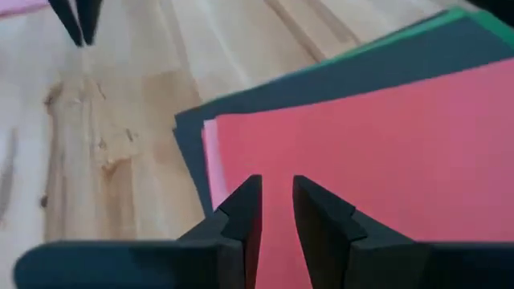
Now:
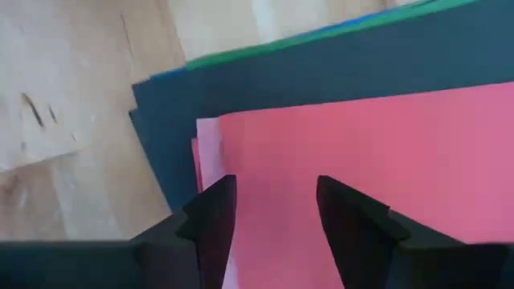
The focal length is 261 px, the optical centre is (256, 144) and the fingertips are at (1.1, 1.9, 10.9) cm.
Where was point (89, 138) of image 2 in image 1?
[151, 145]
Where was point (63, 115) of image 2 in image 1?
[141, 135]
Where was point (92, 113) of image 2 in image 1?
[155, 133]
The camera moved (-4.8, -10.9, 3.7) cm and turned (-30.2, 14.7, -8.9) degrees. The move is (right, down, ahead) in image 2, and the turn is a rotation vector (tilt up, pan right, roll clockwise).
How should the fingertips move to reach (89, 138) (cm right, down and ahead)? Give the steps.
In image 1: (151, 145)
Lens distortion: small
With the camera's turn undone = (151, 145) rotated by (30.2, -14.7, 8.9) degrees = (44, -53)
Parallax in y = -53 - 138 = -191 px
Pixels from centre = -53 - 144 = -197 px
Depth = (focal length × move down - pixels from centre × move ahead) / parallax = (261 × (-10.9) - (-197) × 3.7) / (-191) = (-2844.9 - (-728.9)) / (-191) = -2116 / (-191) = 11.1 cm
Right of the camera = (x - centre x) × depth / focal length = (89 - 256) × 11.1 / 261 = -7.1 cm
Down from the camera = (y - centre y) × depth / focal length = (138 - 144) × 11.1 / 261 = -0.3 cm
From the fingertips = (right, down, depth) - fingertips = (-7.1, -0.3, 11.1) - (1.1, 1.9, 10.9) = (-8.2, -2.2, 0.2) cm
Would the fingertips close on that exact spot? no
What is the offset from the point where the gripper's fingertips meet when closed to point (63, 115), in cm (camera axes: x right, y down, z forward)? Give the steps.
In image 1: (141, 135)
Lens distortion: small
With the camera's turn undone = (141, 135) rotated by (30.2, -14.7, 8.9) degrees = (24, -74)
Parallax in y = -74 - 115 = -189 px
Pixels from centre = -74 - 144 = -218 px
Depth = (focal length × move down - pixels from centre × move ahead) / parallax = (261 × (-10.9) - (-218) × 3.7) / (-189) = (-2844.9 - (-806.6)) / (-189) = -2038.3 / (-189) = 10.8 cm
Right of the camera = (x - centre x) × depth / focal length = (63 - 256) × 10.8 / 261 = -8.0 cm
Down from the camera = (y - centre y) × depth / focal length = (115 - 144) × 10.8 / 261 = -1.2 cm
From the fingertips = (right, down, depth) - fingertips = (-8.0, -1.2, 10.8) - (1.1, 1.9, 10.9) = (-9.1, -3.1, -0.1) cm
Would the fingertips close on that exact spot? no
